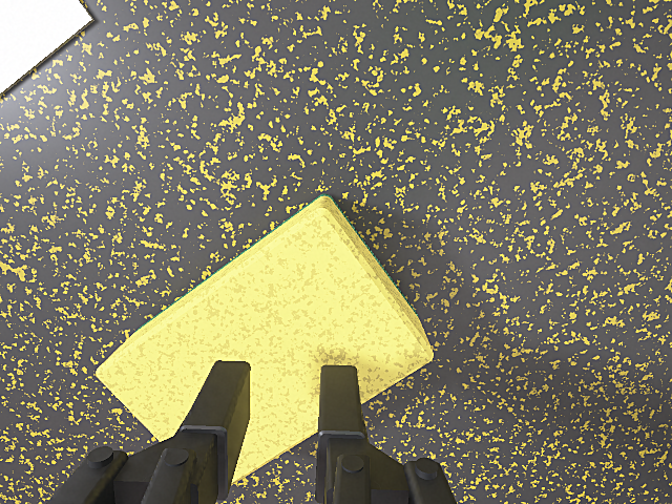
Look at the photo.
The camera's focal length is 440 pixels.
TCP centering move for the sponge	0.5 cm left, then 1.0 cm up
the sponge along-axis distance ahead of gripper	2.3 cm
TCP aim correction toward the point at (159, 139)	5.4 cm left, then 7.5 cm up
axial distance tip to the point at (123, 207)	6.2 cm
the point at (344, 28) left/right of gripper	right
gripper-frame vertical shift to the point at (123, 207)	4.7 cm up
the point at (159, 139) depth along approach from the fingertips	6.1 cm
